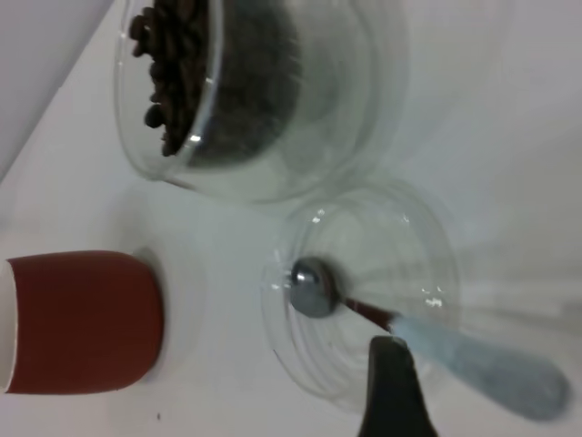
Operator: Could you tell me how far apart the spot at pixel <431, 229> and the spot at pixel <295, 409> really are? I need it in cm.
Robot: 11
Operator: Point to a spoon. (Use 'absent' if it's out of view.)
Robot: <473, 359>
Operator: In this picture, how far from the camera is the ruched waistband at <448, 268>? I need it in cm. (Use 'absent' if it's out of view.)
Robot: absent
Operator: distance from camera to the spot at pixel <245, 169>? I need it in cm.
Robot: 29
